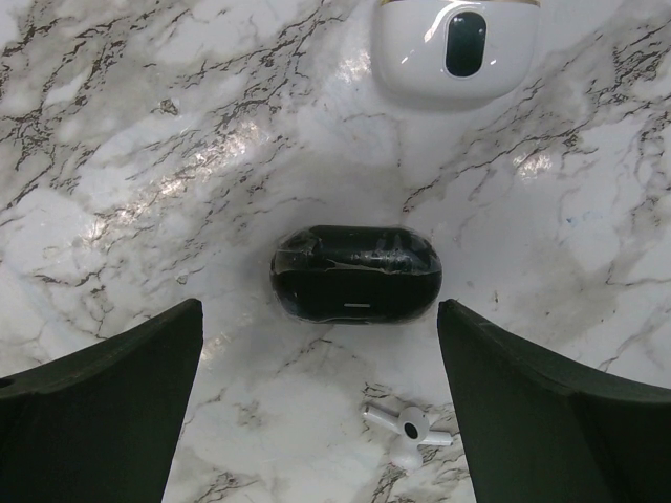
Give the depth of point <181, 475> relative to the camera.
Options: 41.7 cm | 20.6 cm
20.6 cm
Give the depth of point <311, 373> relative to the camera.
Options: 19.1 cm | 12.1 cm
19.1 cm
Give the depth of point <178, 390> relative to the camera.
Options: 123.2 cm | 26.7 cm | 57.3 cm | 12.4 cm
12.4 cm
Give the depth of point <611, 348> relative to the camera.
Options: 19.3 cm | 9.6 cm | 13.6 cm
19.3 cm
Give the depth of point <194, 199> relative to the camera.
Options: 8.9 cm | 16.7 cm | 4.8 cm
16.7 cm
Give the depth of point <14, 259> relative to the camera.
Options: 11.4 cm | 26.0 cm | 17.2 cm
17.2 cm
